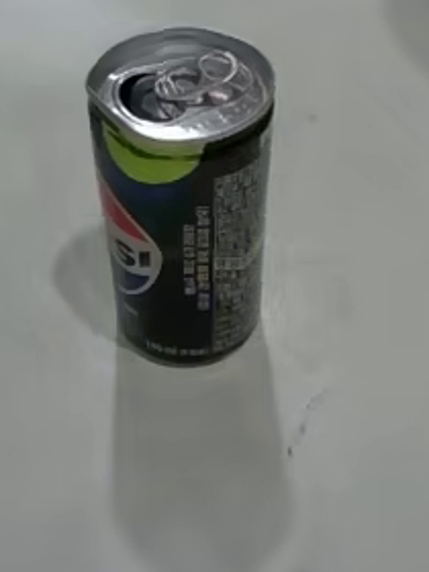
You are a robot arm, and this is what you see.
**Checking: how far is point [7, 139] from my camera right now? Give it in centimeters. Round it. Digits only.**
35

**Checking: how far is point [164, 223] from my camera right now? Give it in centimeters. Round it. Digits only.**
22

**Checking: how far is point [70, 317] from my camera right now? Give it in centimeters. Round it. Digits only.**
29

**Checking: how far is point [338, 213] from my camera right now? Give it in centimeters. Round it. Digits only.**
33

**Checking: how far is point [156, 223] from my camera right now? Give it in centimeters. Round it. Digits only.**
22

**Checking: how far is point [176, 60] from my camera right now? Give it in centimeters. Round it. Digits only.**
22

